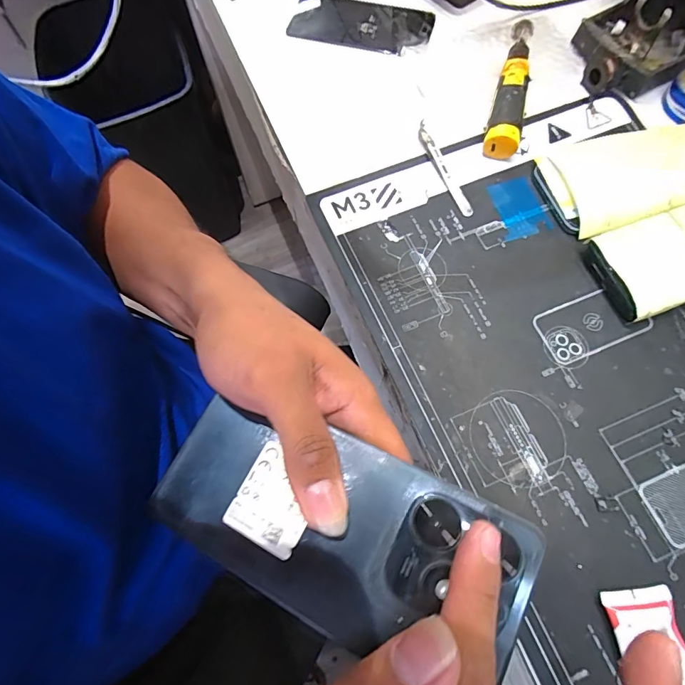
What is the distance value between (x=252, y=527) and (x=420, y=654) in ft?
0.276

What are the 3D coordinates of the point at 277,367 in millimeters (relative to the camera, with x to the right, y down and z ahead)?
(-27, 11, 168)

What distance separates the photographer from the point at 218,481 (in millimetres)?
188

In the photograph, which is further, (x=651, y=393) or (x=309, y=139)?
(x=309, y=139)

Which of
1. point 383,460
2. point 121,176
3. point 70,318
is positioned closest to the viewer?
point 383,460

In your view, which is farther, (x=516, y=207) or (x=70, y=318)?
(x=516, y=207)

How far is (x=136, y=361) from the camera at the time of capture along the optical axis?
27.3 cm

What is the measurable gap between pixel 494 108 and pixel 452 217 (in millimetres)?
130

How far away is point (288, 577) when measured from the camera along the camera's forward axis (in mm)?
166

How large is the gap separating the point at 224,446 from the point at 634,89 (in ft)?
1.706

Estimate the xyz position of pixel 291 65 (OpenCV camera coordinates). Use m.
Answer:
(-0.061, -0.325, 0.506)

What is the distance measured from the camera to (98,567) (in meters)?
0.241

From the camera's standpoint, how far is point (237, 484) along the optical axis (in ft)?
0.610

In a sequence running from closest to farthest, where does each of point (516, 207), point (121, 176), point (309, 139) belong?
point (121, 176) → point (516, 207) → point (309, 139)

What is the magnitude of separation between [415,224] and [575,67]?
0.859 ft

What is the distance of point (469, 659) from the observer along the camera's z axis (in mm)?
126

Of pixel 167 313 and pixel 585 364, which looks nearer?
pixel 167 313

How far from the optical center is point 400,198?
0.391 metres

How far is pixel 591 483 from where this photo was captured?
0.296 meters

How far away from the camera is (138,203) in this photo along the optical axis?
0.969ft

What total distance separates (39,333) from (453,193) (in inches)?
13.63

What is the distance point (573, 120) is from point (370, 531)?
45.0 cm

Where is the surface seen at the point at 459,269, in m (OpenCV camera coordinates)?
(0.101, -0.062, 0.364)
